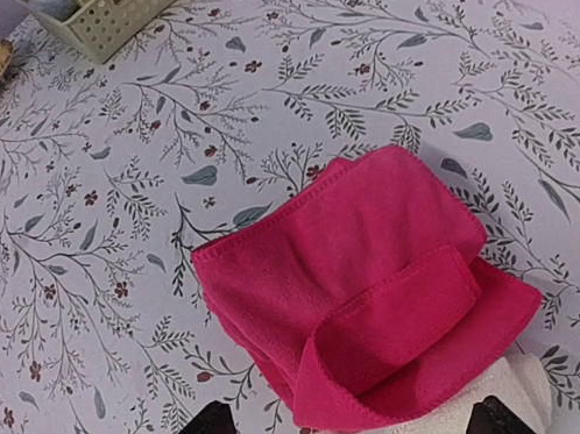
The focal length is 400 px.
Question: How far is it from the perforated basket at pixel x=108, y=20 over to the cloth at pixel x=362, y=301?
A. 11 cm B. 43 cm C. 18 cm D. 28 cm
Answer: B.

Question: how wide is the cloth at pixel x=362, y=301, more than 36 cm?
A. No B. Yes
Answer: A.

